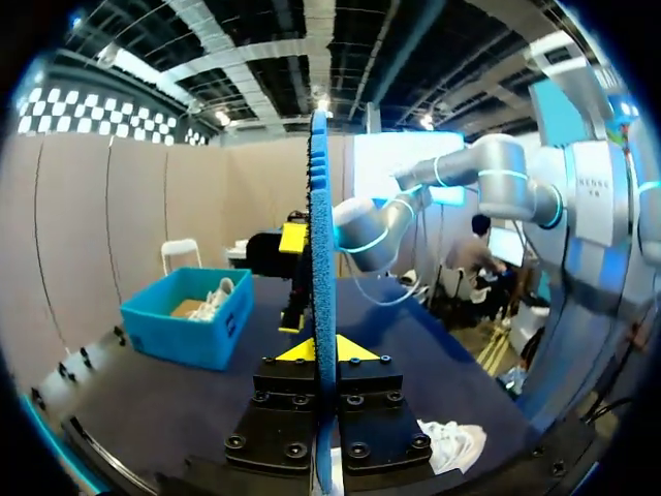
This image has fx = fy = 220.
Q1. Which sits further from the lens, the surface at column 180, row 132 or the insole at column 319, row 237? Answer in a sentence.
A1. Between the surface at column 180, row 132 and the insole at column 319, row 237, the one that lies farther from the camera is the surface at column 180, row 132.

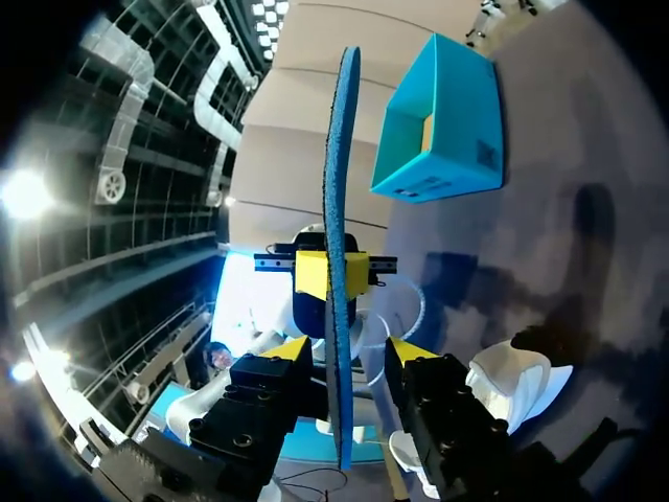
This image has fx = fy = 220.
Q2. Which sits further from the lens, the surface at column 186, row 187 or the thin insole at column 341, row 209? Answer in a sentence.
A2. Between the surface at column 186, row 187 and the thin insole at column 341, row 209, the one that lies farther from the camera is the surface at column 186, row 187.

